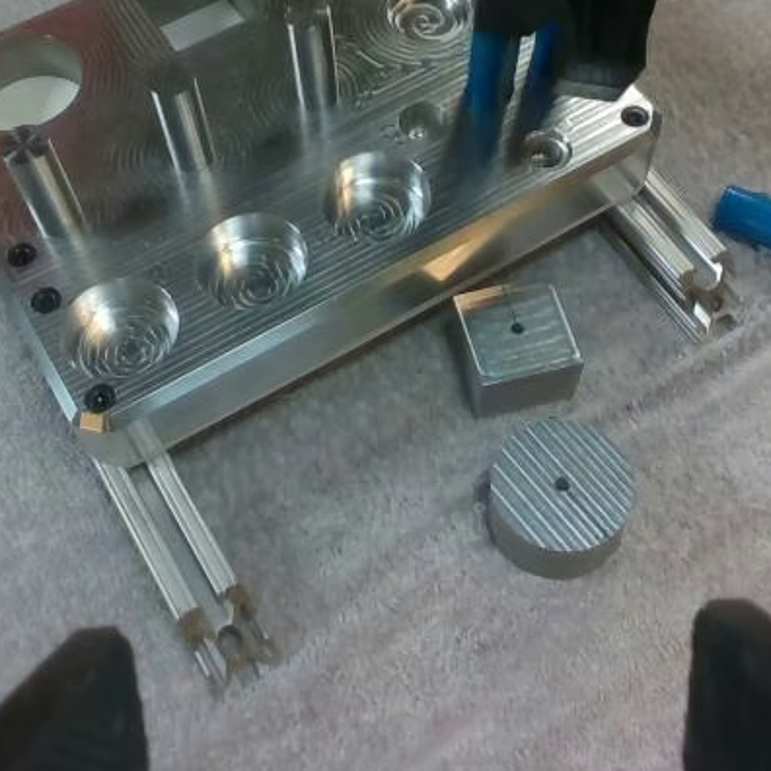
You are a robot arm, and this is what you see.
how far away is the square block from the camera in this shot 0.435 m
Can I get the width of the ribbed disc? 0.049 m
